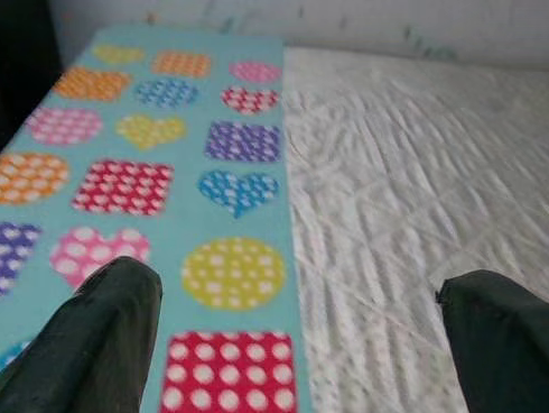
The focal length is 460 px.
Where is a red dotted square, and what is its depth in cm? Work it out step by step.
Position in the image: (228, 404)
Edge pixels: (163, 395), (296, 395)
Span in the image = 296 - 163 = 133 px
Physical span ~ 13.2 cm
Distance = focal length * physical span / span in the image = 460 * 13.2 / 133 = 45.7 cm
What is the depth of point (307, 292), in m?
0.570
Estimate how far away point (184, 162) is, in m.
0.767
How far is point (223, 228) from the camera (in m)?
0.651
